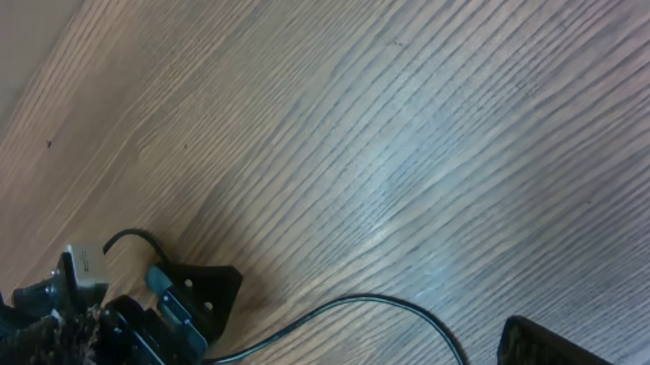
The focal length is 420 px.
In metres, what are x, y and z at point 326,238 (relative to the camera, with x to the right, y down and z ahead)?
(0.001, 0.046, 0.339)

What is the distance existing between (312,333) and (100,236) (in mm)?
244

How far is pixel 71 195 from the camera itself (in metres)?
0.429

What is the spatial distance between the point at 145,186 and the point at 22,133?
0.189 m

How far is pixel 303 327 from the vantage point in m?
0.347

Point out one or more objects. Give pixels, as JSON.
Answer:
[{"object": "cable", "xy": [380, 297]}]

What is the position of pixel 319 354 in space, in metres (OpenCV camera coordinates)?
(-0.005, 0.142, 0.342)

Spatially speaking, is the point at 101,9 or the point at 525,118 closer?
the point at 525,118

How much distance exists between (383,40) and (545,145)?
0.137 m

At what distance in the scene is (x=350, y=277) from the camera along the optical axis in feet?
1.092

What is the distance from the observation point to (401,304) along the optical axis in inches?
12.58

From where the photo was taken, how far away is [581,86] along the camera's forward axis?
0.921ft

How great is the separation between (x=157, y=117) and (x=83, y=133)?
9.8 centimetres

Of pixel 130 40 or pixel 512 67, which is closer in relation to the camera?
pixel 512 67

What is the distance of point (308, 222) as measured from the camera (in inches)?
13.51

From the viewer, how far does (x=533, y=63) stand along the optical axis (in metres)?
0.289

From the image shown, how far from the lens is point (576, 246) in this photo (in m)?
0.283

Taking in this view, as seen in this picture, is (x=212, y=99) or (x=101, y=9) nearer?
(x=212, y=99)
